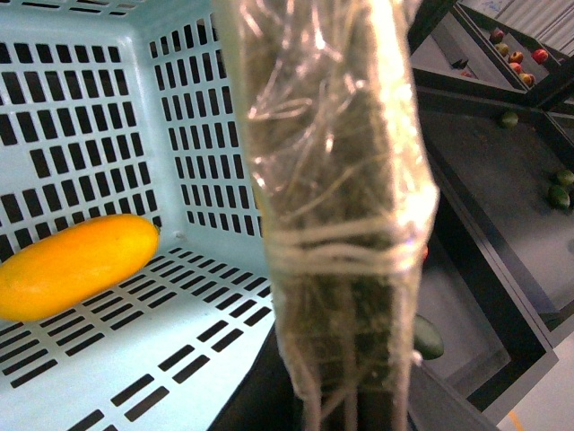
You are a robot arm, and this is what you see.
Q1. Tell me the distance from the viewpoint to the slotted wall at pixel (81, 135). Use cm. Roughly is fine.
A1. Roughly 28 centimeters from the viewpoint.

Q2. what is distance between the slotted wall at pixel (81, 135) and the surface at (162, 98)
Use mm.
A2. Estimated: 74 millimeters.

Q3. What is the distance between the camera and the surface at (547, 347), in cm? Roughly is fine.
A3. The camera is 67 centimeters from the surface at (547, 347).

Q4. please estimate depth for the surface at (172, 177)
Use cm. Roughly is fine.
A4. 34 centimeters or so.

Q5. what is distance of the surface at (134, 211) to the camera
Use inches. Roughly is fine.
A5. That's 13 inches.

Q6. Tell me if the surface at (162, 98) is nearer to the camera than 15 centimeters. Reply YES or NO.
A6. NO

